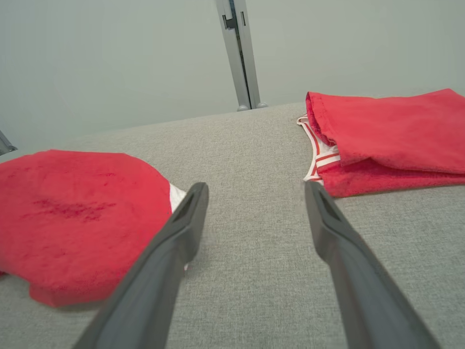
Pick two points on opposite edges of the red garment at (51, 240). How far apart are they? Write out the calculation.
Physical size ≈ 13.7 cm
Edge pixels: (51, 150), (51, 305)
Apparent size = 305 - 150 = 155 px
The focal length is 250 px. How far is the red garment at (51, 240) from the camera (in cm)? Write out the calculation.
Distance = focal length * physical size / apparent size = 250 * 13.7 / 155 = 22.1 cm
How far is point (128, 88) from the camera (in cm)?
81.2
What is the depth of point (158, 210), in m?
0.219
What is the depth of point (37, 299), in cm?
20.5
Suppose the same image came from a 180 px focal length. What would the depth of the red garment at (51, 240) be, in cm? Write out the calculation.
Distance = focal length * physical size / apparent size = 180 * 13.7 / 155 = 15.9 cm
